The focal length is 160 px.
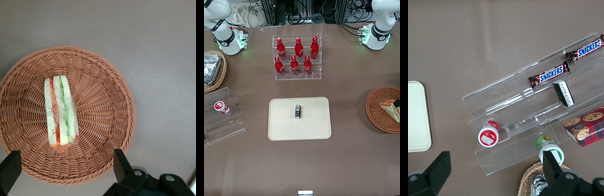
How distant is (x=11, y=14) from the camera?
341mm

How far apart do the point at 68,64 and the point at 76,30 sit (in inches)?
3.22

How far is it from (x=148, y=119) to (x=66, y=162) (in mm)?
222

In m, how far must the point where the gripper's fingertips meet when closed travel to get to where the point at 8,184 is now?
0.067

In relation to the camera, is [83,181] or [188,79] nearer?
[83,181]

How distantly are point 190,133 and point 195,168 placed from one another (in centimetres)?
9.4

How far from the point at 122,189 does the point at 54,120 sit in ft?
0.692

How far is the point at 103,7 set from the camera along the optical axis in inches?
13.78

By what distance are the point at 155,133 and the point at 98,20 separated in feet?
0.972

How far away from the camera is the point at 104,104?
360 millimetres

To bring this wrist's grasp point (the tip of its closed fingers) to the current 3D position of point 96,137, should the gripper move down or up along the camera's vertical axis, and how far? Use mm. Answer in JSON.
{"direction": "down", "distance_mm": 39}

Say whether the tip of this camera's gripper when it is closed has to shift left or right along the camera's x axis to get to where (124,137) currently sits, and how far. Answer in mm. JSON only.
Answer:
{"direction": "right", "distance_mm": 75}

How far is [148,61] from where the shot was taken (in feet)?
1.211

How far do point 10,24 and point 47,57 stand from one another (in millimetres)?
130

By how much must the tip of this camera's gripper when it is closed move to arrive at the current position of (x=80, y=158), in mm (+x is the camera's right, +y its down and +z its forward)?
(-20, 89, 212)

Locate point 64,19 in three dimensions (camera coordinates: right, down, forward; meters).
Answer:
(-0.075, -0.173, 0.348)

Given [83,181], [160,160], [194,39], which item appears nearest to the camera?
[83,181]

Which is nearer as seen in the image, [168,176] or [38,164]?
[168,176]

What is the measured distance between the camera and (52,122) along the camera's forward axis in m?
0.272

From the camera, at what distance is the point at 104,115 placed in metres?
0.363

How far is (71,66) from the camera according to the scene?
344mm

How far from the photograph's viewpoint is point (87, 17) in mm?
350

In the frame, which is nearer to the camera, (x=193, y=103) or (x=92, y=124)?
(x=92, y=124)

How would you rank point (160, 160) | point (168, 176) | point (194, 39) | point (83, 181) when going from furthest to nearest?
1. point (160, 160)
2. point (194, 39)
3. point (83, 181)
4. point (168, 176)

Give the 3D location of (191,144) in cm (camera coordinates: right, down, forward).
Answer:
(23.2, 11.6, 40.1)

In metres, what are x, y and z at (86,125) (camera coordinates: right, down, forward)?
(-0.028, 0.063, 0.364)

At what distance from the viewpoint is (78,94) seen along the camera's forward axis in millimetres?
354
